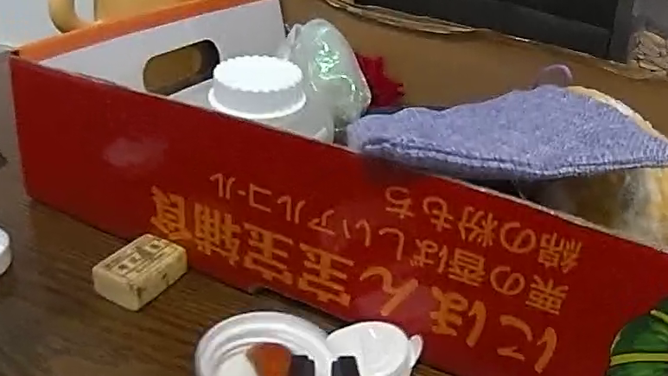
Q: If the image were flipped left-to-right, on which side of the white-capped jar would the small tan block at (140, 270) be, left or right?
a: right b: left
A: a: right
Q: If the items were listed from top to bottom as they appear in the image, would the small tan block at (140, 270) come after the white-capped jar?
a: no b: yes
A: b: yes
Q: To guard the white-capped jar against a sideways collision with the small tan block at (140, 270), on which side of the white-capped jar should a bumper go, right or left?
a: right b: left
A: b: left
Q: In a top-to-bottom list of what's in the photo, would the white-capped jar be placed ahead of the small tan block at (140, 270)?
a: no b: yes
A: b: yes
